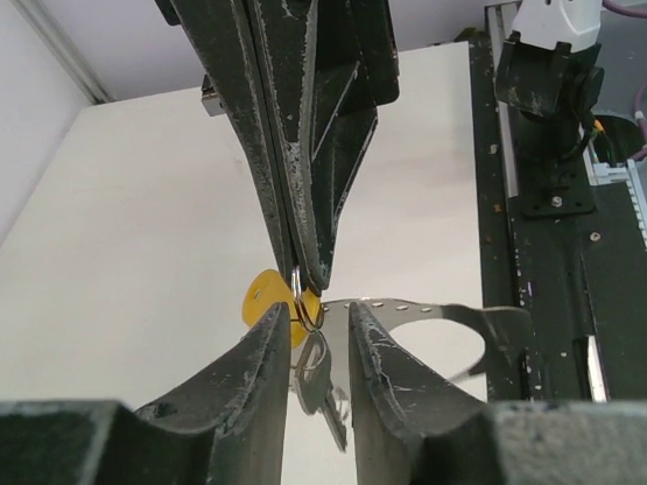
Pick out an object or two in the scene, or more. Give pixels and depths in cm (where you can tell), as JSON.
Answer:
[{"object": "white bench", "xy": [118, 241], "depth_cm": 69.9}, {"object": "yellow key", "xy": [267, 300]}, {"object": "keyring", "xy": [297, 290]}, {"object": "dark metal blade", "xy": [322, 381]}]

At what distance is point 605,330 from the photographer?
437 millimetres

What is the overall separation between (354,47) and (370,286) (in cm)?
38.9

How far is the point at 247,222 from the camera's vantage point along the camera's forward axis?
2.136 ft

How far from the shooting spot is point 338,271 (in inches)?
22.19

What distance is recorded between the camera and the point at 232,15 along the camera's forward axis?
140 mm

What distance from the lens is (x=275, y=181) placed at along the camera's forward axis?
0.477 feet

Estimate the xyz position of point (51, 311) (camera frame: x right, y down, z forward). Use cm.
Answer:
(-35.8, 9.2, 65.4)

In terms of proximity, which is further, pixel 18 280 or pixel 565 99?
pixel 18 280

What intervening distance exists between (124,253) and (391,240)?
36.6 centimetres

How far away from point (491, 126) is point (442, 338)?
0.298m

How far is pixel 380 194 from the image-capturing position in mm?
612

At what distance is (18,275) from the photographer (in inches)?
28.24

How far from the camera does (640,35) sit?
647mm

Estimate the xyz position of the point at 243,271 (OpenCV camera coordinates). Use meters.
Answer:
(-0.097, 0.035, 0.602)

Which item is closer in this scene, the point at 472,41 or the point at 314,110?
the point at 314,110

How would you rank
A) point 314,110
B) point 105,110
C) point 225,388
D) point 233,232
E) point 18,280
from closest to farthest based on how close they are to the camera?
point 225,388 → point 314,110 → point 233,232 → point 18,280 → point 105,110

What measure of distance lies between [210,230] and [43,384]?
0.271 metres
